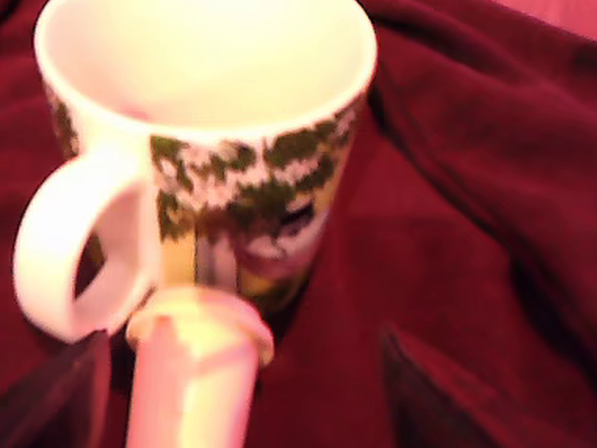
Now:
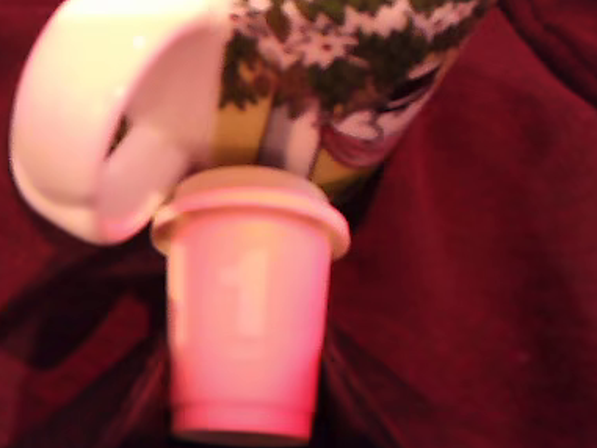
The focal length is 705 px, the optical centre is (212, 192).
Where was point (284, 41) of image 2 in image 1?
[191, 193]
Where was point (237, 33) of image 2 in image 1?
[161, 191]
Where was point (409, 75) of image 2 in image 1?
[288, 209]
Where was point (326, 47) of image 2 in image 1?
[220, 195]
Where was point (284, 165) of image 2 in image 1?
[215, 280]
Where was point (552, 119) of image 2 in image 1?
[440, 234]
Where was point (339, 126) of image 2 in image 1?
[248, 248]
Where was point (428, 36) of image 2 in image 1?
[290, 183]
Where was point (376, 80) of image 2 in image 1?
[264, 215]
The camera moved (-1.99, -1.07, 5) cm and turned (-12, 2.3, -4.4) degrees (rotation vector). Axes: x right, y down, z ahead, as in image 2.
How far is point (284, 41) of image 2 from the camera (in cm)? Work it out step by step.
Same point in image 1: (191, 193)
Lens distortion: small
Corrected for the turn = (191, 193) rotated by (12, -2.3, 4.4) degrees = (168, 40)
Disparity in x = 168 − 284 = -116 px
Pixels from centre = 168 − 212 = -44 px
Depth = (focal length × move right − pixels from centre × move ahead) / disparity = (705 × (-1.99) − (-44) × 5) / (-116) = (-1402.95 − (-220)) / (-116) = -1182.95 / (-116) = 10.2 cm
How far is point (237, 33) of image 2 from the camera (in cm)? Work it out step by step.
Same point in image 1: (161, 191)
Lens distortion: small
Corrected for the turn = (161, 191) rotated by (12, -2.3, 4.4) degrees = (137, 36)
Disparity in x = 137 − 237 = -100 px
Pixels from centre = 137 − 212 = -75 px
Depth = (focal length × move right − pixels from centre × move ahead) / disparity = (705 × (-1.99) − (-75) × 5) / (-100) = (-1402.95 − (-375)) / (-100) = -1027.95 / (-100) = 10.3 cm
